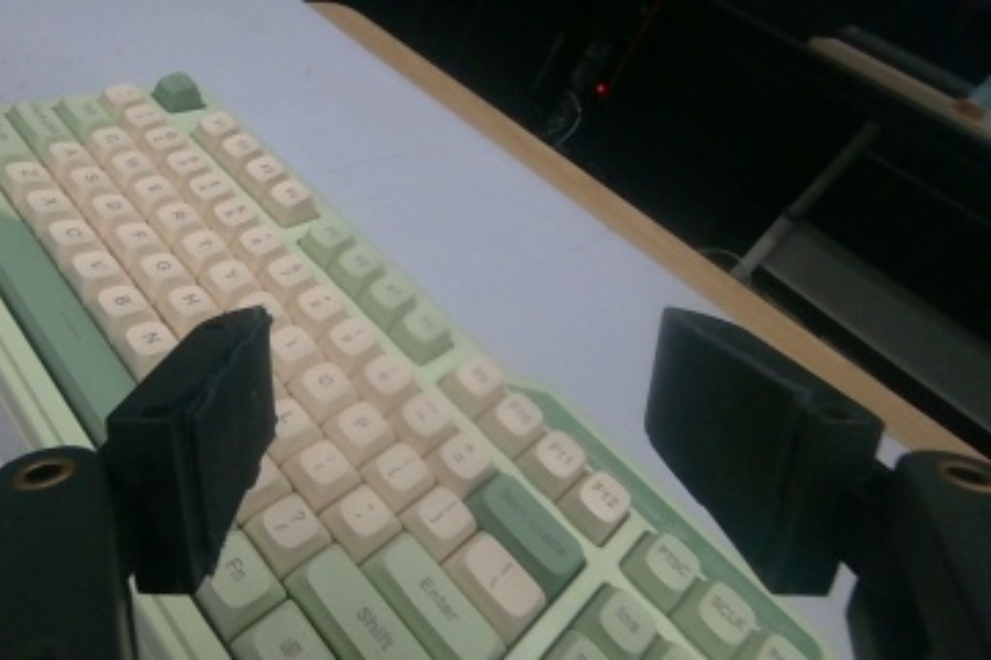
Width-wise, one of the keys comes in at 1.6 cm.
